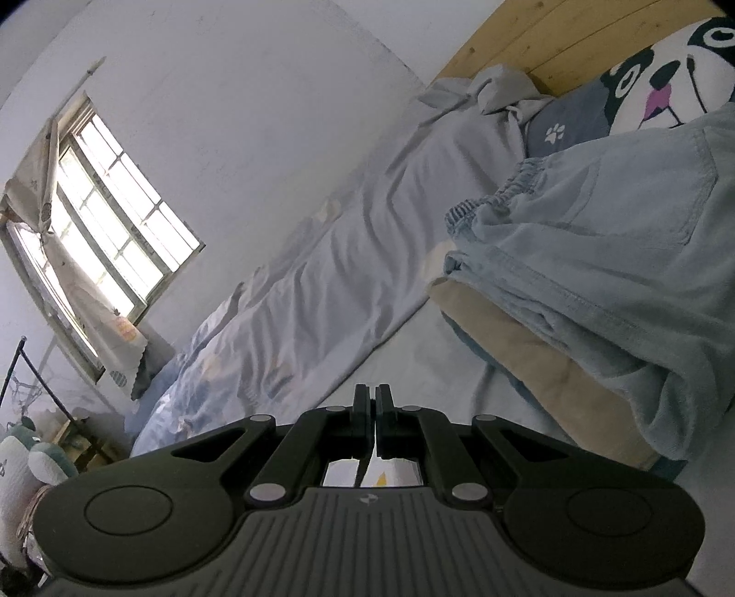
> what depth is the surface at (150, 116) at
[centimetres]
114.1 centimetres or so.
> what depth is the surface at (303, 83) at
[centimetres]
121.0 centimetres or so.
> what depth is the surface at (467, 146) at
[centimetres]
71.0 centimetres or so.
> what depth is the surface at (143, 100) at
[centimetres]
111.4 centimetres or so.
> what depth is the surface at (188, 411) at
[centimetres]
90.5 centimetres or so.
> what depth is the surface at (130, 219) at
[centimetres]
131.1 centimetres or so.
